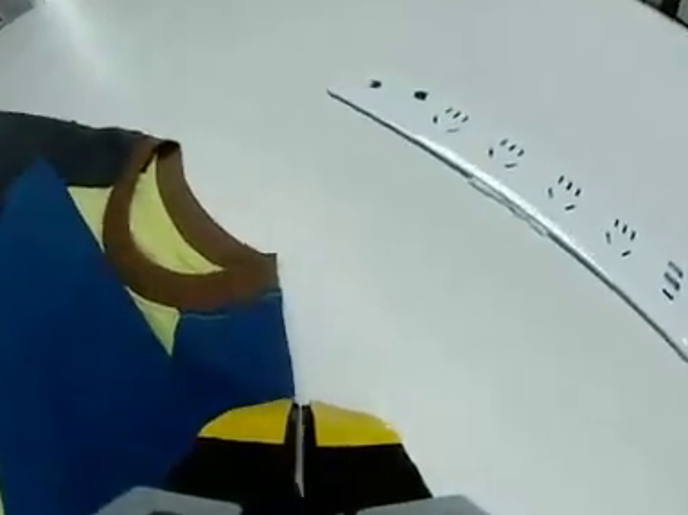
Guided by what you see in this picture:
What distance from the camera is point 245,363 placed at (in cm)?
14.6

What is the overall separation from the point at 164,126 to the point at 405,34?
21.6 centimetres

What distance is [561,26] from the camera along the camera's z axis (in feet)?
0.984

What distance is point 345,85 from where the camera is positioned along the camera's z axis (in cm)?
24.8

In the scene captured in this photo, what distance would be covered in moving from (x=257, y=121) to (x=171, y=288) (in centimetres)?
12.8

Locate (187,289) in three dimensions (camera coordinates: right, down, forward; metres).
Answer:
(-0.072, 0.016, 0.165)

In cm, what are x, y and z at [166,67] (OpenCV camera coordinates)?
(-16.4, -17.9, 29.6)

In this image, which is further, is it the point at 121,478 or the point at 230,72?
the point at 230,72

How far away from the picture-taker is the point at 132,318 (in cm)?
15.6

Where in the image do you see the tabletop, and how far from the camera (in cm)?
(417, 15), 30.9 cm

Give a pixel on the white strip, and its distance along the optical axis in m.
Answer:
(516, 196), 0.188 m

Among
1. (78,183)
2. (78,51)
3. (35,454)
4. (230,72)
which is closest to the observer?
(35,454)

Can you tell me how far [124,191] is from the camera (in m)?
0.202

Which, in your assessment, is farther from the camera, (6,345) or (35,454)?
(6,345)

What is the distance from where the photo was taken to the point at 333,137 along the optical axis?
22.0 cm

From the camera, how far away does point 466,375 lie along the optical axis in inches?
5.65

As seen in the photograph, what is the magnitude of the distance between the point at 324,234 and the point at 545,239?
11.2 centimetres

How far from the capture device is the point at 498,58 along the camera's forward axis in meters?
0.261

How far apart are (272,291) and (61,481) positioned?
13.5cm
